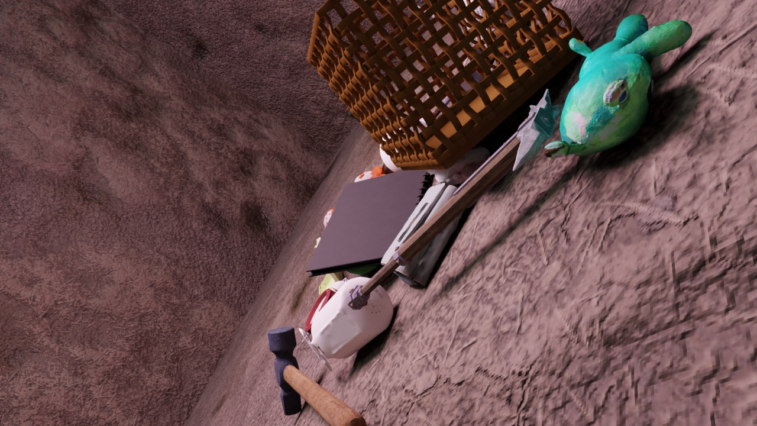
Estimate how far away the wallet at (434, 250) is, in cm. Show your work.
Opposite edges: (454, 185), (401, 280)
True span parallel to the image plane ≈ 13.6 cm
Apparent span = √((454 - 401)² + (280 - 185)²) = 109 px
Focal length ≈ 540 px
Distance from the camera = focal length × true span / apparent span = 540 × 13.6 / 109 = 67.4 cm
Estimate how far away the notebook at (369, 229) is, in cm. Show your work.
Opposite edges: (307, 271), (431, 177)
True span parallel to the image plane ≈ 24.5 cm
Apparent span = √((431 - 307)² + (271 - 177)²) = 156 px
Distance from the camera = focal length × true span / apparent span = 540 × 24.5 / 156 = 84.8 cm
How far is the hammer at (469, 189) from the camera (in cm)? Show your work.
Opposite edges: (557, 105), (359, 308)
True span parallel to the image plane ≈ 29.0 cm
Apparent span = √((557 - 359)² + (308 - 105)²) = 284 px
Distance from the camera = focal length × true span / apparent span = 540 × 29.0 / 284 = 55.1 cm
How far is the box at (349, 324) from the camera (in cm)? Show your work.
Opposite edges: (308, 345), (383, 288)
True span parallel to the image plane ≈ 12.5 cm
Apparent span = √((383 - 308)² + (345 - 288)²) = 94 px
Distance from the camera = focal length × true span / apparent span = 540 × 12.5 / 94 = 71.8 cm
